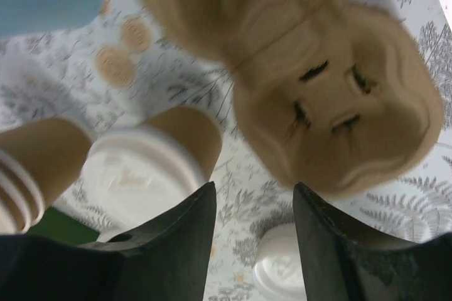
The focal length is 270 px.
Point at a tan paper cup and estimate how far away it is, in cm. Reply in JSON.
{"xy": [48, 144], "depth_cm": 24.8}
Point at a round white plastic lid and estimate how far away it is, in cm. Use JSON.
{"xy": [277, 274], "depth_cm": 29.1}
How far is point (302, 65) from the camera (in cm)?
15.2
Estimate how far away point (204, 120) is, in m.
0.23
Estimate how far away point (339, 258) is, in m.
0.07
